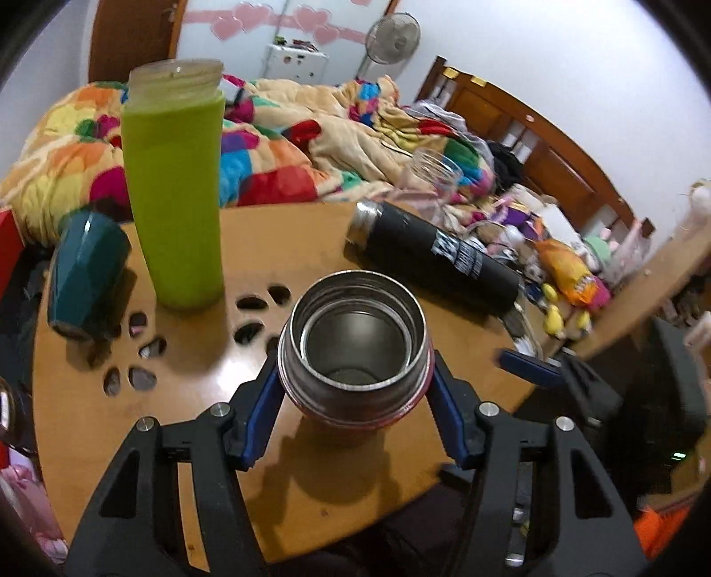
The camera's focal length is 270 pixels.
Of the spot at pixel [411, 398] and the spot at pixel [401, 195], the shallower in depth is the spot at pixel [411, 398].
Relative to the camera, the spot at pixel [362, 460] sits at a depth of 17.0 centimeters.
Looking through the camera, the spot at pixel [528, 232] is about 80.3 centimeters away.
The spot at pixel [183, 373] is at a depth of 16.5 centimeters.
Of the spot at pixel [326, 445] and the spot at pixel [476, 170], nearest the camera position is the spot at pixel [326, 445].
